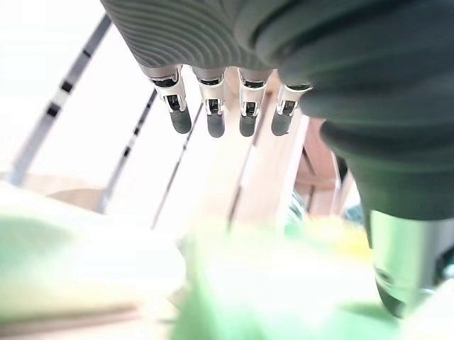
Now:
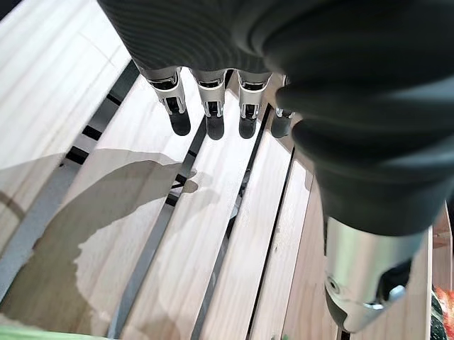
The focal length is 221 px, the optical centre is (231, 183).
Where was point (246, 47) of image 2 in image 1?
on the gripper
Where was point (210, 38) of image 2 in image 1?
on the gripper
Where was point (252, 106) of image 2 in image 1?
on the gripper
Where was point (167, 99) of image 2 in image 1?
on the gripper
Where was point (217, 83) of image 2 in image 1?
on the gripper
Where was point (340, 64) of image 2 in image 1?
on the gripper
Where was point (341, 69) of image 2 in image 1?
on the gripper
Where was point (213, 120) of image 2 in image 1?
on the gripper
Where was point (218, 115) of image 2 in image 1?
on the gripper
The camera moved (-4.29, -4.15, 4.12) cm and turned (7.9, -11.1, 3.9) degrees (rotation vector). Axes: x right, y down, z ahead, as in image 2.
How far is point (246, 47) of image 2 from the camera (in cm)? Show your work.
Match in image 1: it moves with the camera, so can't triangulate
Depth by eye ≈ 6.3 cm
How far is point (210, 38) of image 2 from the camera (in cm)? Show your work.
Match in image 1: it moves with the camera, so can't triangulate
Depth by eye ≈ 6.7 cm
